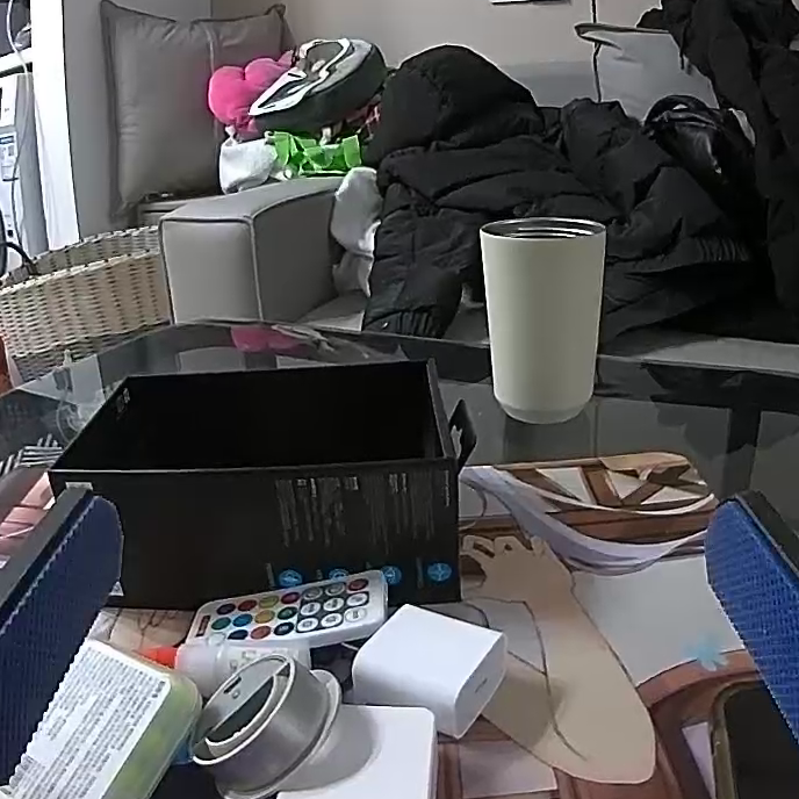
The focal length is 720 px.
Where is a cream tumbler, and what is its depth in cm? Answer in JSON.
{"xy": [541, 318], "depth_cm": 44.8}
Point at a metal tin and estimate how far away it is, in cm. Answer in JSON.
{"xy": [260, 727], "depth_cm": 18.2}
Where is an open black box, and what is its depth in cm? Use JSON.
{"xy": [266, 483], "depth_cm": 27.1}
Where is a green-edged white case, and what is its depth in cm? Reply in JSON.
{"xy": [98, 744], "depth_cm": 17.7}
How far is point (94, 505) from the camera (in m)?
0.101
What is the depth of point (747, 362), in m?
0.761
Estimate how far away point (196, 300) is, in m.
1.018
